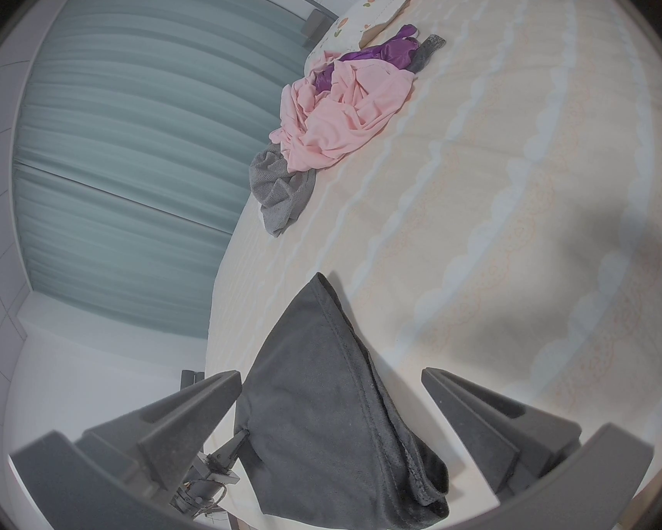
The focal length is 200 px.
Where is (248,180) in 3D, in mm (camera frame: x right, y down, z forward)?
(-618, -637, 1377)

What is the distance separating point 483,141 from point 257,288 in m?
0.451

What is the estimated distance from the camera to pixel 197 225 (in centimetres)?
143.3

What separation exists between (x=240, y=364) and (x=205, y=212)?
1.421m

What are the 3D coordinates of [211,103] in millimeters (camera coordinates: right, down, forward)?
(-771, -1065, 969)

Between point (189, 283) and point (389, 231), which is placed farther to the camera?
point (189, 283)

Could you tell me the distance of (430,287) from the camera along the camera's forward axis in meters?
0.130

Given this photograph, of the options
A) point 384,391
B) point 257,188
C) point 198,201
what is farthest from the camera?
point 198,201

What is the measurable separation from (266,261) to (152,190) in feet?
4.870

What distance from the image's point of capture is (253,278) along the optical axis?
0.491 metres

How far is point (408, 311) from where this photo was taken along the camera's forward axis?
138 millimetres

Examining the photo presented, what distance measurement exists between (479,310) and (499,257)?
0.033 m

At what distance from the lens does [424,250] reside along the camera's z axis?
0.143 metres

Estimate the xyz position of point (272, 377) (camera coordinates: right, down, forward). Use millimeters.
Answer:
(-76, 147, 233)

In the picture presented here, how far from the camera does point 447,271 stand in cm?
12.4

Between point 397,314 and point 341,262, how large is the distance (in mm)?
93

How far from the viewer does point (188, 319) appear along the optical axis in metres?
1.993

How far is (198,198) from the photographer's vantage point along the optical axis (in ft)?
4.315

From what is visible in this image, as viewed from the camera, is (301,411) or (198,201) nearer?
(301,411)

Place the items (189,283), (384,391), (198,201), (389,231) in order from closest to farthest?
(384,391) < (389,231) < (198,201) < (189,283)

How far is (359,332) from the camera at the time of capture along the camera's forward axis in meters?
0.170

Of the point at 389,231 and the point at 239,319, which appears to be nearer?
the point at 389,231

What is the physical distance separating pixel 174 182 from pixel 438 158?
1686 mm
